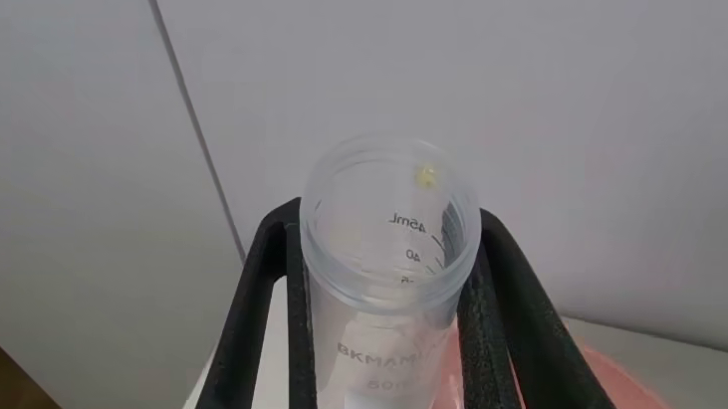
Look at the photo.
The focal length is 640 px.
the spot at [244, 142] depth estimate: 34cm
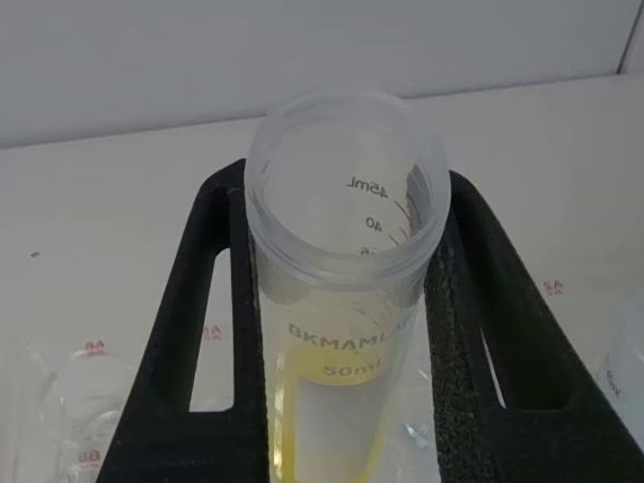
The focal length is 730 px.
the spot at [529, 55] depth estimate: 41cm
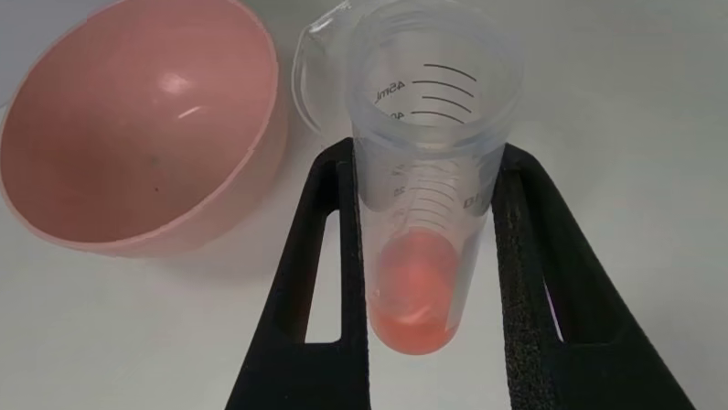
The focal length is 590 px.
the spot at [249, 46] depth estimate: 32cm
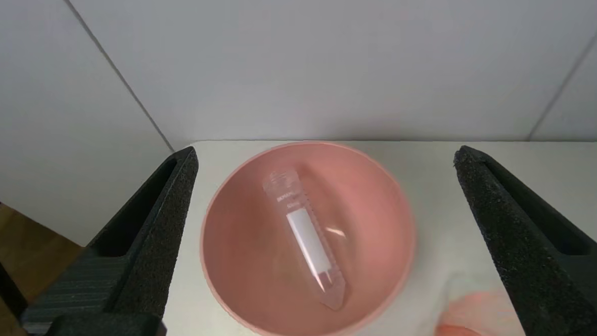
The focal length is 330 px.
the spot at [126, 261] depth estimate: 7cm
